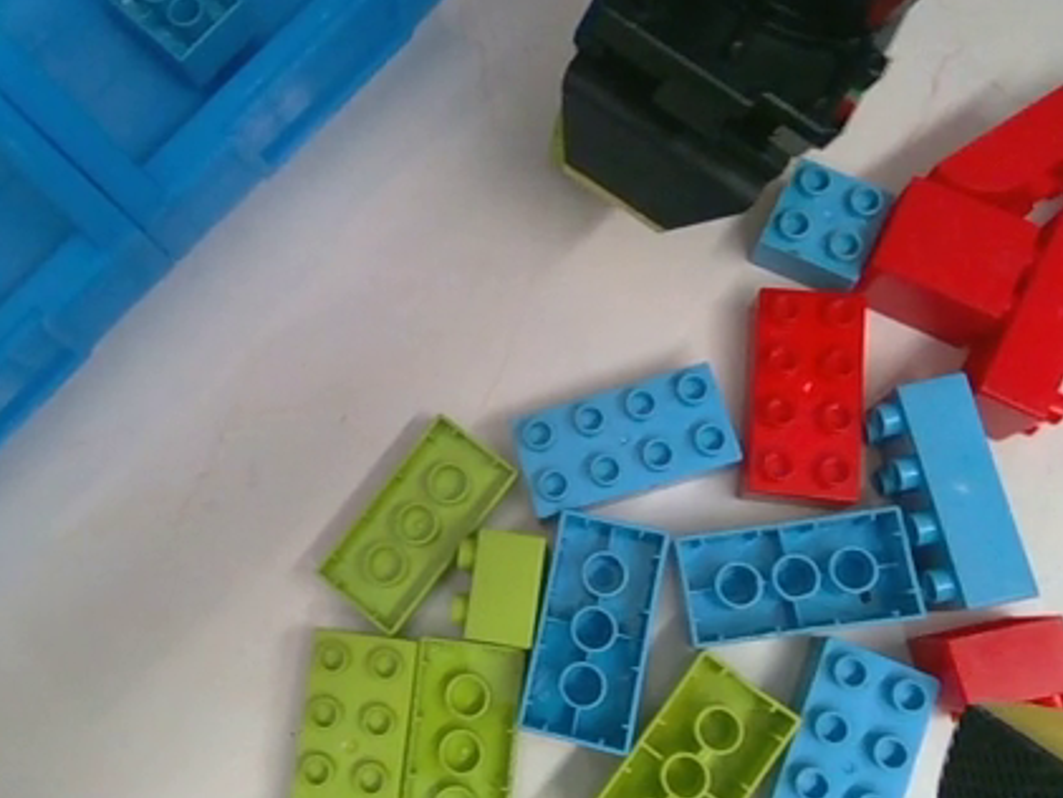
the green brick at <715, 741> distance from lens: 27.6 cm
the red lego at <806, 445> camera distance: 29.1 cm
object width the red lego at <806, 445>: 3.2 cm
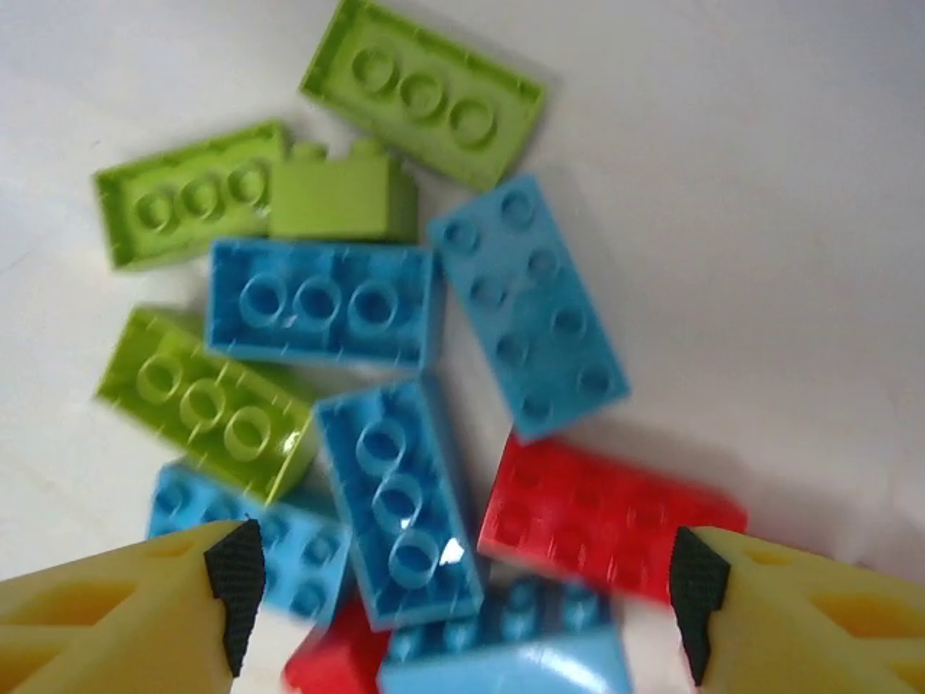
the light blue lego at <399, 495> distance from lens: 15.7 cm
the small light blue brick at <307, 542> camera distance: 16.0 cm
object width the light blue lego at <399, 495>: 3.3 cm
